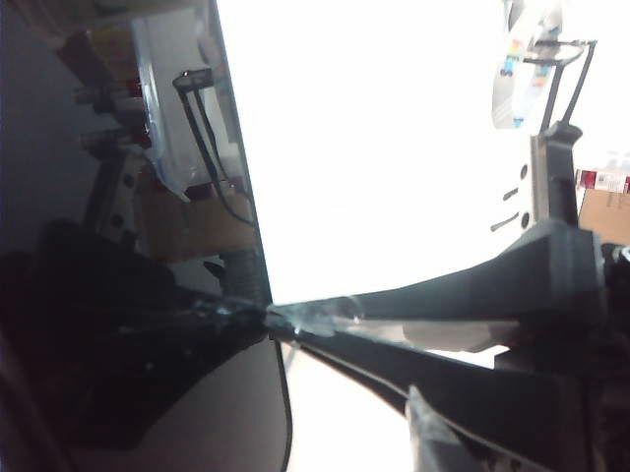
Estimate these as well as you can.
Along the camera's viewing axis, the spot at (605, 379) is 114 millimeters out.
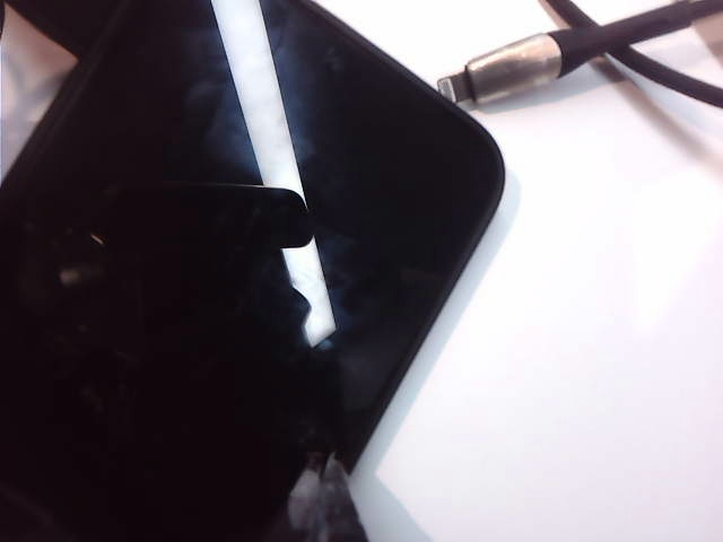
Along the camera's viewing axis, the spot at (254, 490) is 105 millimeters out.
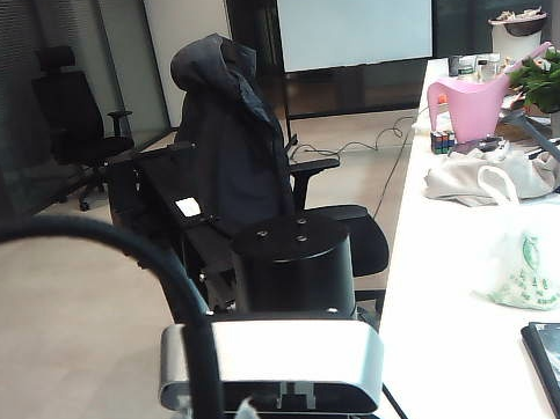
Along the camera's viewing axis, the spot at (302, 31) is 3989 millimeters out.
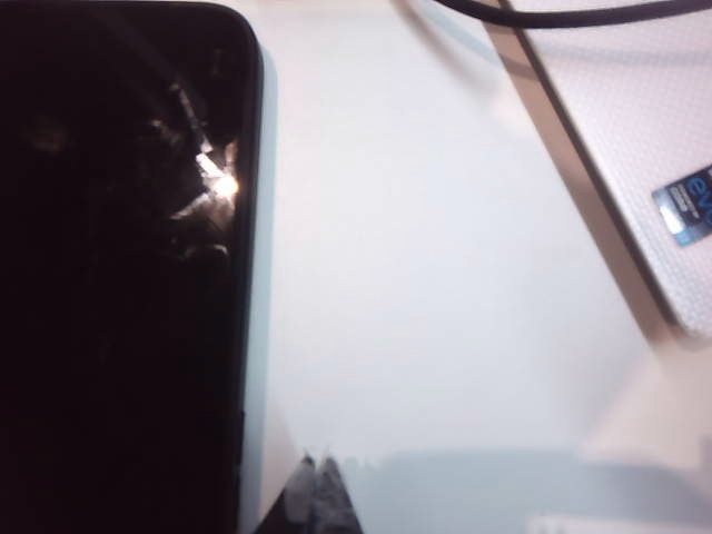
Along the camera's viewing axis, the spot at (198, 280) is 116 millimeters out.
